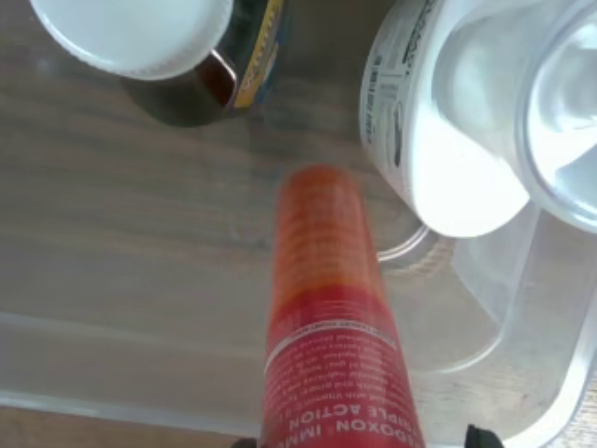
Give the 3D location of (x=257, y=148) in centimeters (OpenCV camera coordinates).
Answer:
(-1.4, -2.7, 21.4)

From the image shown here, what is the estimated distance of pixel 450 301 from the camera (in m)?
0.227

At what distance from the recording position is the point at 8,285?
0.229 metres

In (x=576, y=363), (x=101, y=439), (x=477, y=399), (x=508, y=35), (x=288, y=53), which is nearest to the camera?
(x=508, y=35)

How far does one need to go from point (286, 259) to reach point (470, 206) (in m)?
0.044

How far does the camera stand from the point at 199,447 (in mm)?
246

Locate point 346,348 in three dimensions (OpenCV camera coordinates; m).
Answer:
(0.008, 0.021, 0.100)

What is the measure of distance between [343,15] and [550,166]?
0.149 m

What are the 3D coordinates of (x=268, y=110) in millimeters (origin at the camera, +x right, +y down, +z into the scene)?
(-10, -40, 211)

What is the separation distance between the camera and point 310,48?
20.6cm

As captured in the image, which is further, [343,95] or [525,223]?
[343,95]

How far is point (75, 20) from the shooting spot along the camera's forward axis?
9.6 centimetres

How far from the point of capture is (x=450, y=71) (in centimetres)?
9.7

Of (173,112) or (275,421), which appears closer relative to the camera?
(275,421)

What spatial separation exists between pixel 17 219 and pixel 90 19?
149 mm

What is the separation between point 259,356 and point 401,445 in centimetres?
15.6

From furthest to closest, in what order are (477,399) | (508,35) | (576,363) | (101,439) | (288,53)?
1. (101,439)
2. (288,53)
3. (477,399)
4. (576,363)
5. (508,35)

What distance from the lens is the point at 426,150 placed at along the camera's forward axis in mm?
114

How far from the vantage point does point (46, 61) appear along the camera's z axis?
0.684 feet

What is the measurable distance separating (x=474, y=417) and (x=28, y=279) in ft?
0.565

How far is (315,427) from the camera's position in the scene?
0.085 metres

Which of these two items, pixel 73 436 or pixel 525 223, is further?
pixel 73 436

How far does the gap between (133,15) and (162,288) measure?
14.7 cm
